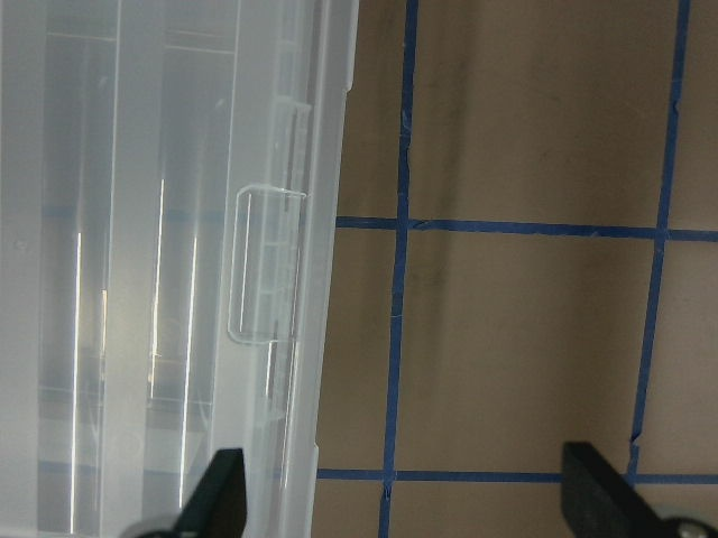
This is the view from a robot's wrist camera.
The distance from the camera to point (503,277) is 47.4 centimeters.
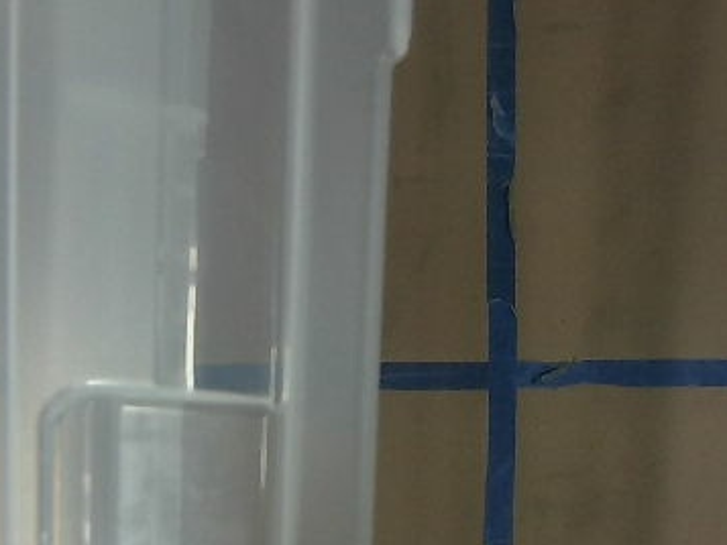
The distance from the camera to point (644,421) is 33.3 centimeters.
